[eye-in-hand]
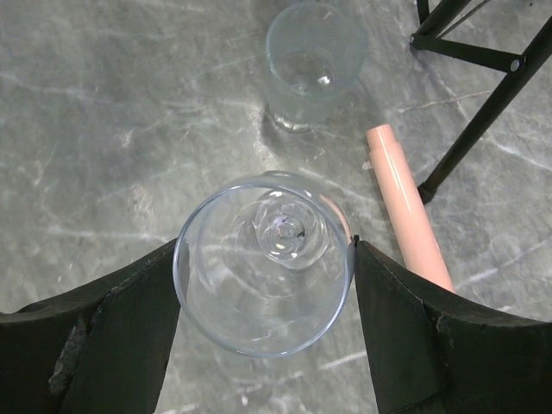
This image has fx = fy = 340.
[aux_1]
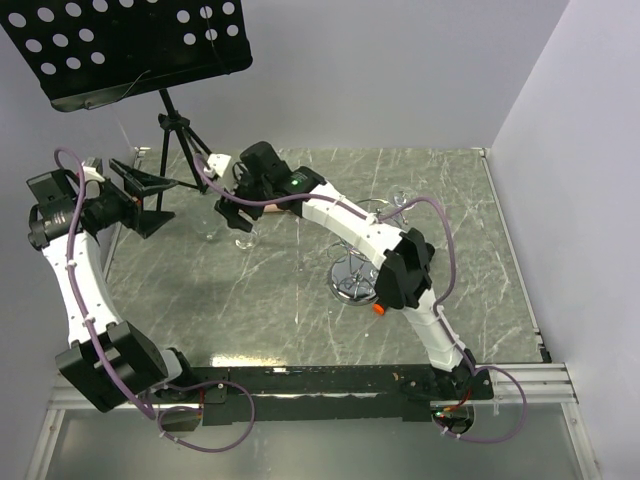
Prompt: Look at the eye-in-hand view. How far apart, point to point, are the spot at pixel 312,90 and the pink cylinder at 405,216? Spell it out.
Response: fifteen centimetres

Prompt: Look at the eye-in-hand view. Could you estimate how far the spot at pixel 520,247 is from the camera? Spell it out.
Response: thirty-five centimetres

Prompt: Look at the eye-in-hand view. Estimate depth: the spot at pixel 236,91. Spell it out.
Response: thirty-four centimetres

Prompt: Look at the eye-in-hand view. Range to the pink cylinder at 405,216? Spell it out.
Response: thirty-one centimetres

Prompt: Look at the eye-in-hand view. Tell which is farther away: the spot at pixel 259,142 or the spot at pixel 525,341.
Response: the spot at pixel 259,142

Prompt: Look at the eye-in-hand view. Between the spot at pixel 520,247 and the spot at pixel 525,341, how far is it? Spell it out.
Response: thirty-eight centimetres

